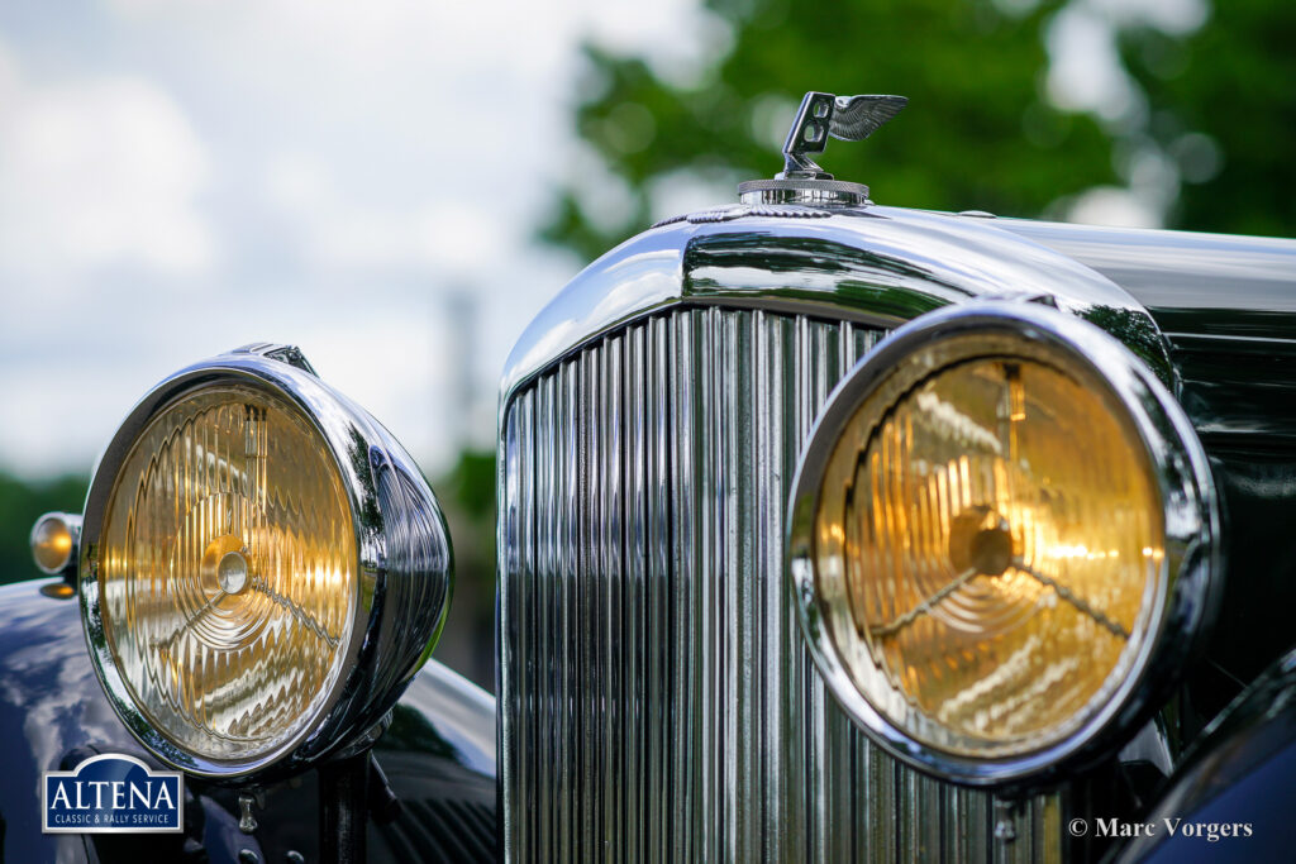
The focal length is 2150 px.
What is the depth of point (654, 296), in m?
1.352
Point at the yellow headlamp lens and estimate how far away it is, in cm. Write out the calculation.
Pixel: (990, 550)
Edge pixels: (986, 757), (994, 353)
Apparent size = √((994 - 986)² + (757 - 353)²) = 404 px
Real size ≈ 20.7 cm
Depth = focal length × real size / apparent size = 2150 × 20.7 / 404 = 110.2 cm
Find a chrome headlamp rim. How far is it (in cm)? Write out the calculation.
Pixel: (1176, 564)
Edge pixels: (1005, 305), (1063, 767)
Apparent size = √((1063 - 1005)² + (767 - 305)²) = 466 px
Real size ≈ 22.8 cm
Depth = focal length × real size / apparent size = 2150 × 22.8 / 466 = 105.2 cm
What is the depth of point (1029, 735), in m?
1.072
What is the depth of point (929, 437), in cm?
112.2
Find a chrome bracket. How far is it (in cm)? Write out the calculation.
Pixel: (279, 354)
Edge pixels: (234, 348), (318, 373)
Apparent size = √((318 - 234)² + (373 - 348)²) = 88 px
Real size ≈ 5.6 cm
Depth = focal length × real size / apparent size = 2150 × 5.6 / 88 = 136.8 cm
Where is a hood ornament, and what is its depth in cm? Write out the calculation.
Pixel: (814, 142)
Edge pixels: (743, 203), (903, 96)
Apparent size = √((903 - 743)² + (203 - 96)²) = 192 px
Real size ≈ 12.8 cm
Depth = focal length × real size / apparent size = 2150 × 12.8 / 192 = 143.3 cm
